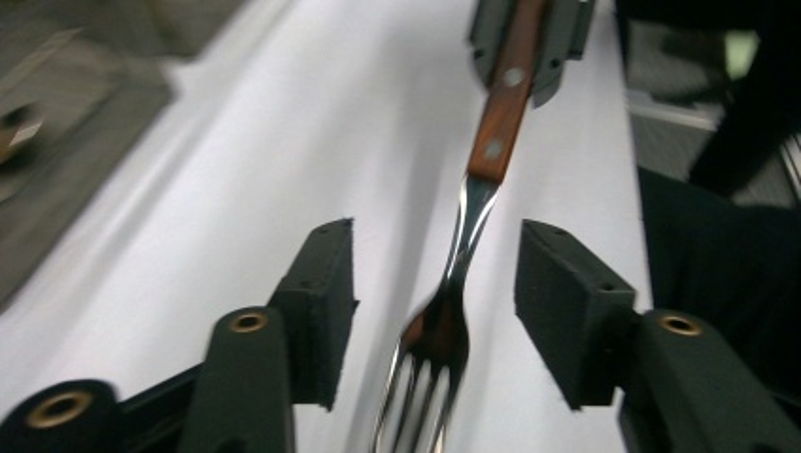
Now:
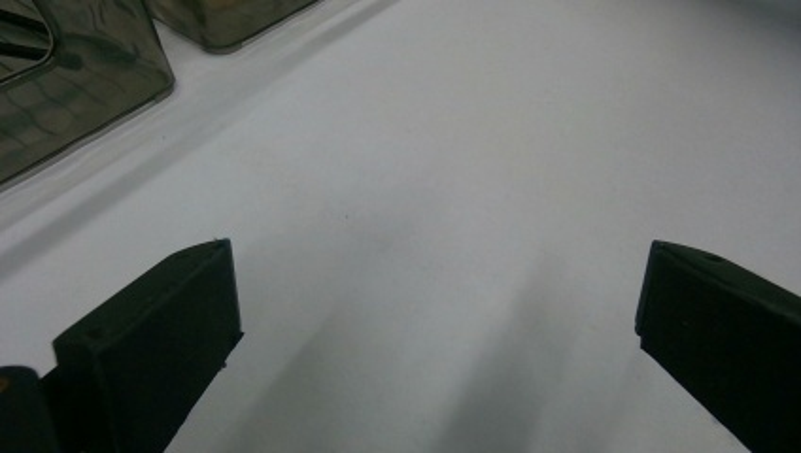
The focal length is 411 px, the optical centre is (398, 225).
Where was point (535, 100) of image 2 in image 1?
[354, 242]
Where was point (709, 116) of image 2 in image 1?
[519, 190]
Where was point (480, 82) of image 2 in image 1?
[295, 239]
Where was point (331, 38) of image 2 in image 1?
[123, 242]
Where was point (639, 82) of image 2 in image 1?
[451, 172]
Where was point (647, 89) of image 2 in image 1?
[459, 179]
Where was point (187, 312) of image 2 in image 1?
on the gripper
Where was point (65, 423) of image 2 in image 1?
on the gripper
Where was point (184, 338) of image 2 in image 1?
on the gripper
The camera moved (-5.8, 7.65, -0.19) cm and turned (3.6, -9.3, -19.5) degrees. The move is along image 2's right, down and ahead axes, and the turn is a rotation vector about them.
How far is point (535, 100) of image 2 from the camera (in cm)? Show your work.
Same point in image 1: (354, 242)
Lens distortion: small
With the camera's turn undone = (354, 242) rotated by (-3.6, 9.3, 19.5) degrees = (412, 263)
Disparity in y = 263 - 100 = 163 px
Pixels from centre = 263 - 225 = 38 px
Depth = (focal length * move down - pixels from centre * move ahead) / disparity = (411 * 7.65 - 38 * (-0.19)) / 163 = (3144.15 - (-7.22)) / 163 = 3151.37 / 163 = 19.3 cm
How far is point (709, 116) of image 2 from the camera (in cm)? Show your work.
Same point in image 1: (519, 190)
Lens distortion: small
With the camera's turn undone = (519, 190) rotated by (-3.6, 9.3, 19.5) degrees = (595, 271)
Disparity in y = 271 - 116 = 155 px
Pixels from centre = 271 - 225 = 46 px
Depth = (focal length * move down - pixels from centre * move ahead) / disparity = (411 * 7.65 - 46 * (-0.19)) / 155 = (3144.15 - (-8.74)) / 155 = 3152.89 / 155 = 20.3 cm
